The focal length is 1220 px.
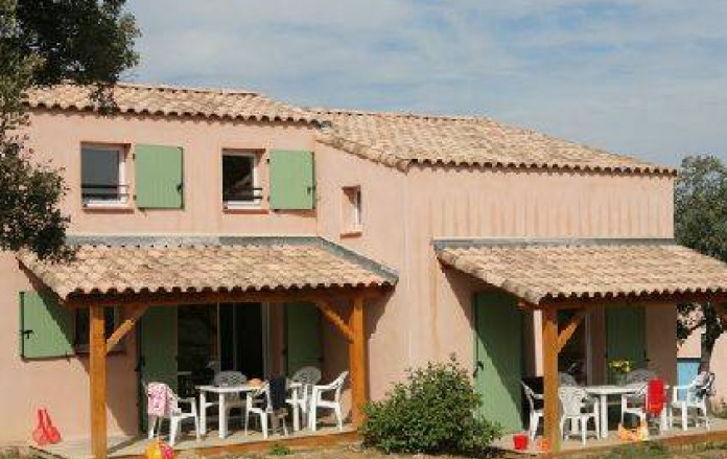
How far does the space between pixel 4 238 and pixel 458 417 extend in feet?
26.1

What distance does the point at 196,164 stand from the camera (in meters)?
19.3

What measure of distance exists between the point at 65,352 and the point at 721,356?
17.0 m

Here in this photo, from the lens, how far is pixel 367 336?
19.0 meters

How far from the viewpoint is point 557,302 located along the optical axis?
16529 mm

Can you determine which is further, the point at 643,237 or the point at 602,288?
the point at 643,237

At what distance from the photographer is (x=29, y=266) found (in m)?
17.4

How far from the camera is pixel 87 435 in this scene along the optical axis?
58.8 feet

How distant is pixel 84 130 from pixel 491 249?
639cm

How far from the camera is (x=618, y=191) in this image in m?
20.2

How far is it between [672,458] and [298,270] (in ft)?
19.5

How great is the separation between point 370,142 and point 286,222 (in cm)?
197

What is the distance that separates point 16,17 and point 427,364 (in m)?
9.12

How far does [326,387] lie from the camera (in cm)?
1813

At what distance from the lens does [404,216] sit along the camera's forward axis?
18028 millimetres

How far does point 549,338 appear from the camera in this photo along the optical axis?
16.5 meters

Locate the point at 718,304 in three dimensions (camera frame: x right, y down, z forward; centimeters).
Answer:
(546, 116, 1875)

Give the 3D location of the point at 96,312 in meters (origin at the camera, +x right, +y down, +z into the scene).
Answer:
(-3.52, 1.09, 16.08)

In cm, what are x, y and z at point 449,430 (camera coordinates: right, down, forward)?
(119, 276, 1680)
